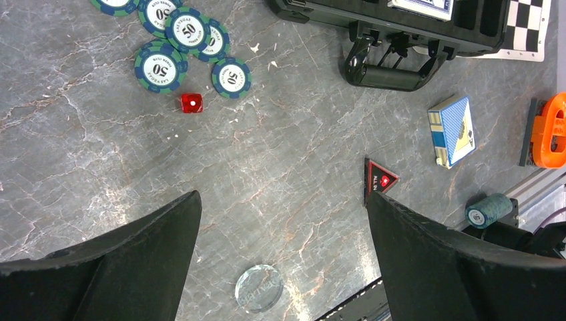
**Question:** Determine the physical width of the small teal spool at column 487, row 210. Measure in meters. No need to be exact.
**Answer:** 0.04 m

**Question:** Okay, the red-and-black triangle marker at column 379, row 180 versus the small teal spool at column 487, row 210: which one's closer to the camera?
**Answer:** The red-and-black triangle marker

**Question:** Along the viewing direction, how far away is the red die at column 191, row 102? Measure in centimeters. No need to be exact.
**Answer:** 26 cm

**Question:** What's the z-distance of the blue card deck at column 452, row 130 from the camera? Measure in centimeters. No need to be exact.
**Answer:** 42 cm

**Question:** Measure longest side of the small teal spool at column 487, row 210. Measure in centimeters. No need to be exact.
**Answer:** 8 cm

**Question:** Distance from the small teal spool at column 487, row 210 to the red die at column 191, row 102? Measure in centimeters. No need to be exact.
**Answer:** 49 cm

